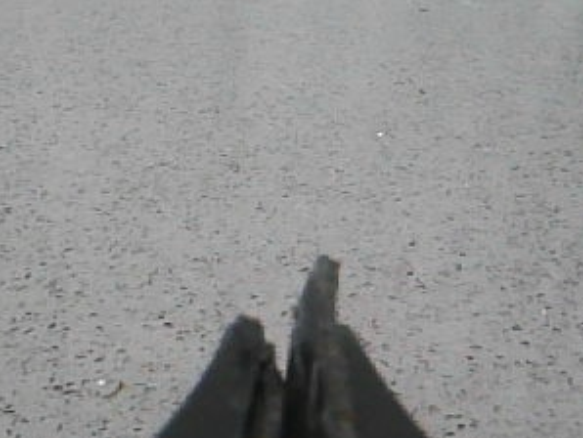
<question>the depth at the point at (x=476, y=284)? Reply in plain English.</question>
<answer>Maybe 30 cm.</answer>
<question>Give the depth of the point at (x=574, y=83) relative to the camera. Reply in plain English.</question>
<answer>Around 47 cm.</answer>
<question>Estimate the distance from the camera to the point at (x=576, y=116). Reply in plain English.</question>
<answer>I'd say 43 cm.</answer>
